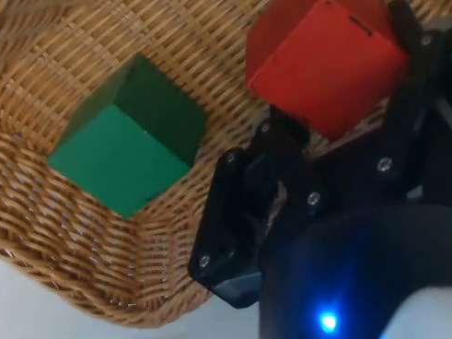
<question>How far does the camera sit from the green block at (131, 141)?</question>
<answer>25.4 centimeters</answer>
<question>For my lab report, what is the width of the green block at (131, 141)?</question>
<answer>6.9 centimeters</answer>
